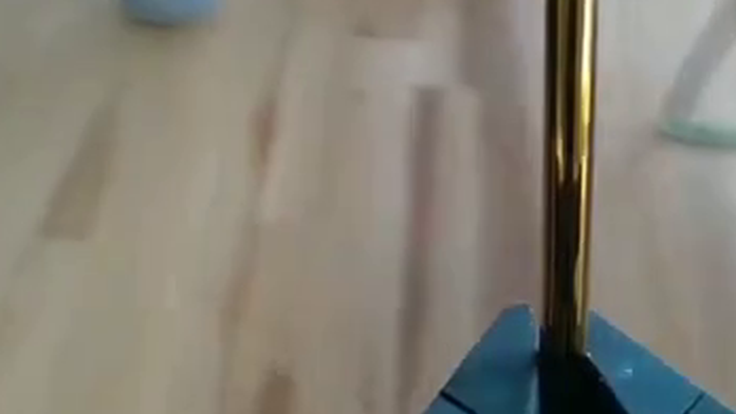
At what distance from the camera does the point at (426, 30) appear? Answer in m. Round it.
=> The depth is 0.52 m.
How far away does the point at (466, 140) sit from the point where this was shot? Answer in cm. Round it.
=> Somewhere near 47 cm.
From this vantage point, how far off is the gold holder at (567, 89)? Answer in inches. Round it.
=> 3 in, roughly.
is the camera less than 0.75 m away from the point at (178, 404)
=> Yep.
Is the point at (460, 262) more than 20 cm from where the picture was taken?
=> Yep.
